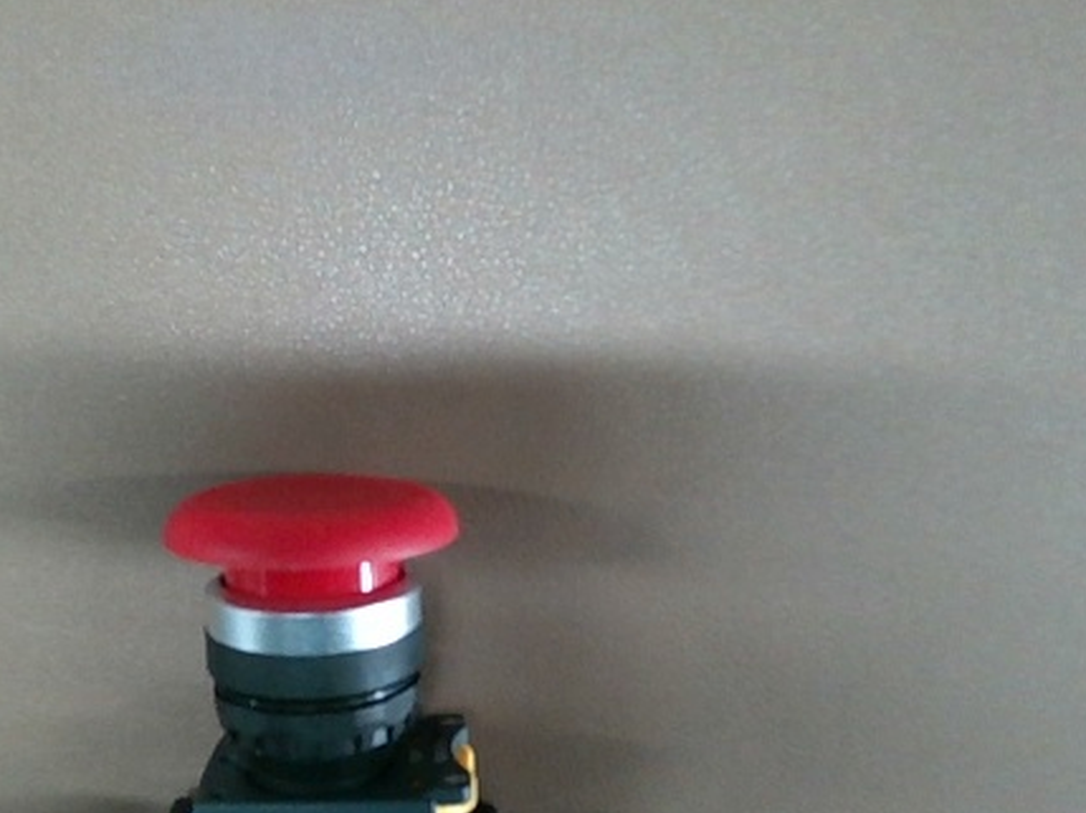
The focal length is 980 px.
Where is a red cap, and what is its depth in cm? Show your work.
Pixel: (315, 540)
Edges: (165, 542), (446, 542)
Size in the image = 446 - 165 = 281 px
Real size: about 3.7 cm
Depth = focal length * real size / size in the image = 980 * 3.7 / 281 = 12.9 cm
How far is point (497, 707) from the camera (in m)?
0.154
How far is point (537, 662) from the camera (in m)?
0.152
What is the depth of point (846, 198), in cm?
13.8
